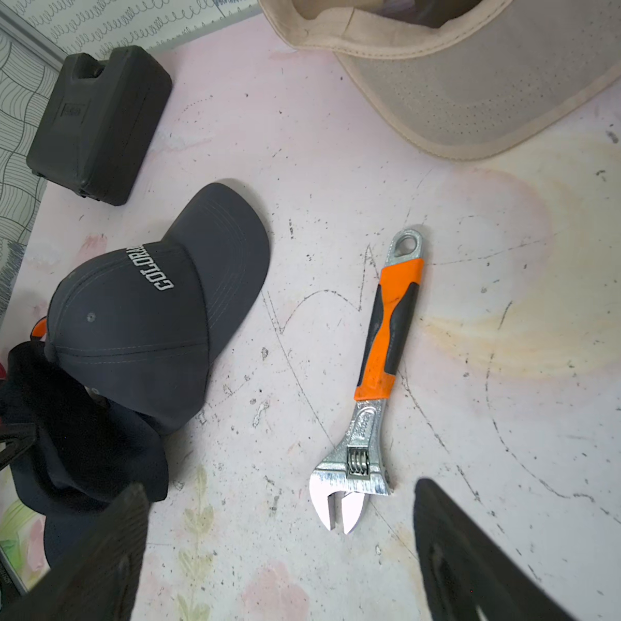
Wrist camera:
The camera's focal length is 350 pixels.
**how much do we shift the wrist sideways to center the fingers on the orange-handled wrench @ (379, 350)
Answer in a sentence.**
The off-center distance of the orange-handled wrench @ (379, 350) from the gripper centerline is 3 in to the right.

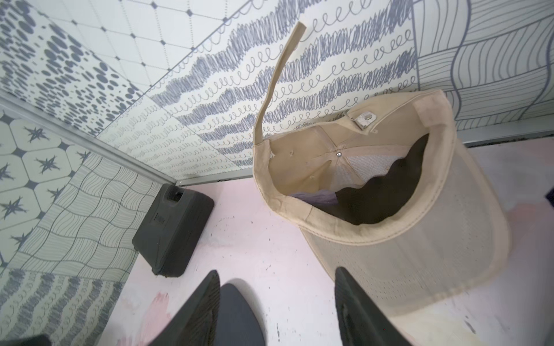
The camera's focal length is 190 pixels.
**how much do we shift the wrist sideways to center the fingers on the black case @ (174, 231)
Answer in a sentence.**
The off-center distance of the black case @ (174, 231) from the gripper centerline is 9 in to the left.

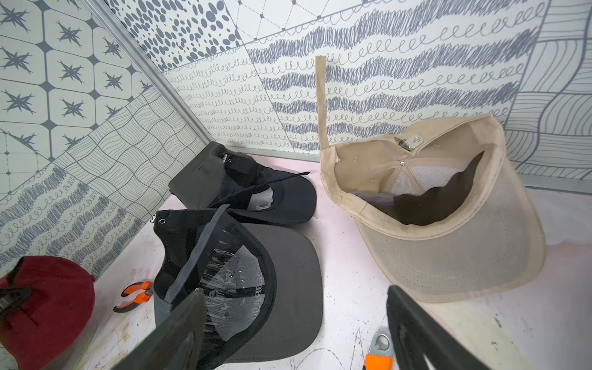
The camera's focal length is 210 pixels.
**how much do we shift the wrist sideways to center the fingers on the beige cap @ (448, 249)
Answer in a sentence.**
The off-center distance of the beige cap @ (448, 249) from the gripper centerline is 8 in to the right.

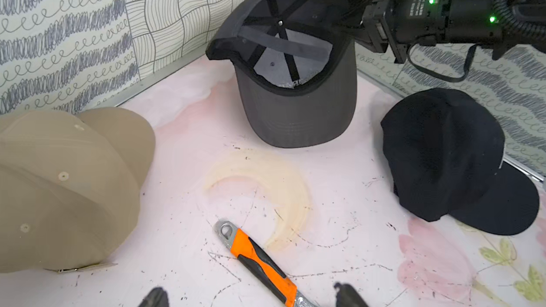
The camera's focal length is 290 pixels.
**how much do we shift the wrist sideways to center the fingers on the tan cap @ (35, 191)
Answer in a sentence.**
The off-center distance of the tan cap @ (35, 191) from the gripper centerline is 8 in to the left.

